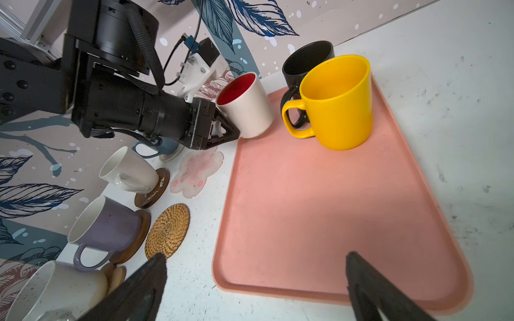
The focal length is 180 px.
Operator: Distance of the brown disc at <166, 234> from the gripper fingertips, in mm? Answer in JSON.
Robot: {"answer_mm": 321}
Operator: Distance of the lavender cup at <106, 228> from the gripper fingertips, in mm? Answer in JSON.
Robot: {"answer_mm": 374}
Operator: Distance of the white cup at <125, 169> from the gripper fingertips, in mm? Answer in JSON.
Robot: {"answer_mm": 412}
